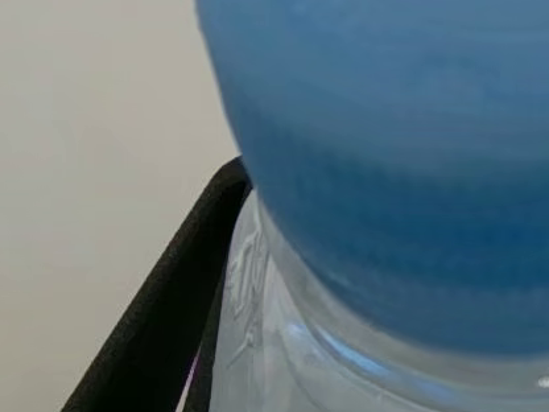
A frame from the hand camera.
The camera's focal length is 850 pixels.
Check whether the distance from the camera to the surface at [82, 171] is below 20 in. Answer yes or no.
yes
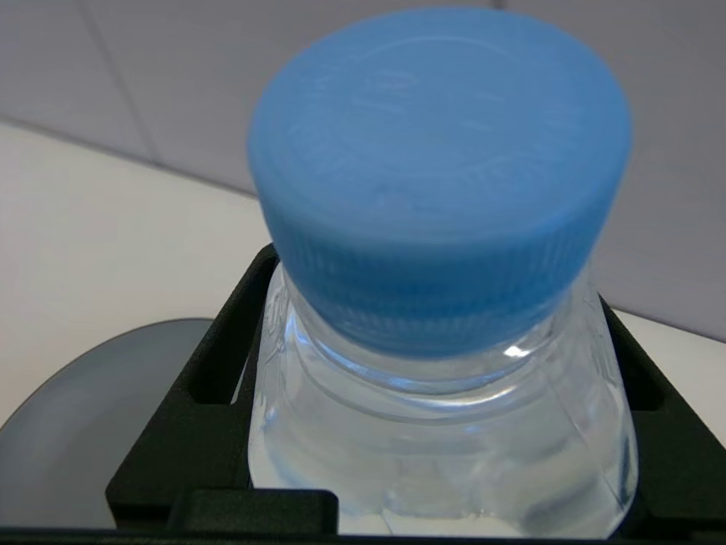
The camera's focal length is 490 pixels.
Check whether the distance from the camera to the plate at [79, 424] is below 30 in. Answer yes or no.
yes
